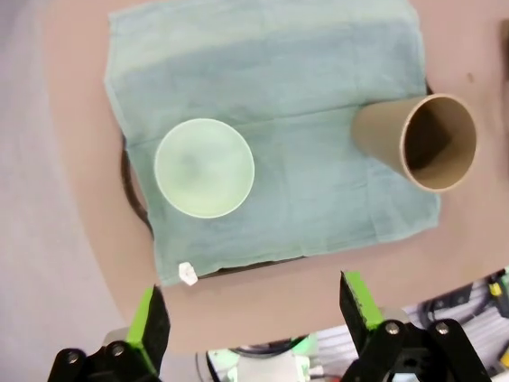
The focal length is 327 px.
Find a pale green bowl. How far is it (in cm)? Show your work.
Pixel: (204, 168)
Endpoints: (153, 168), (253, 168)
Size in pixels = 253 − 153 = 100 px
True size ≈ 12.3 cm
Depth = focal length × true size ÷ size in pixels = 327 × 12.3 ÷ 100 = 40.2 cm
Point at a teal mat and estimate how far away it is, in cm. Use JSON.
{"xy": [270, 75], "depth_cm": 38.9}
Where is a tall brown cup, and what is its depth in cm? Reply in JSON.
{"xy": [423, 143], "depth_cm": 36.4}
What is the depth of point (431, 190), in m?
0.274
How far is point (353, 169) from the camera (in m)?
0.428
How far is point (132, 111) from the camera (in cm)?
37.9
